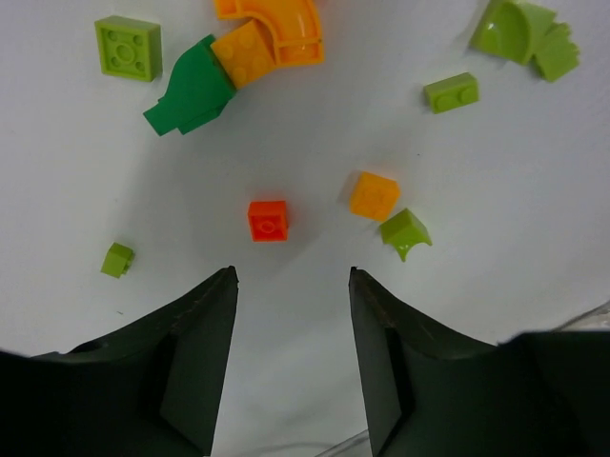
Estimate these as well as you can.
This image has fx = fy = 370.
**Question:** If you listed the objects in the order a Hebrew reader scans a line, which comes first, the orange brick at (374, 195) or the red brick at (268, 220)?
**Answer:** the orange brick

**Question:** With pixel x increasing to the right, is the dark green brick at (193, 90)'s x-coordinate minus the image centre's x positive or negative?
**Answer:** negative

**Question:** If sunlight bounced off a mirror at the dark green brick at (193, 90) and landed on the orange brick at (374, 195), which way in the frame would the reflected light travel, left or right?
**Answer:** right

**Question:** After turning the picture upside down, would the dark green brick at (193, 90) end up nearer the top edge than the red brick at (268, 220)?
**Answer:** no

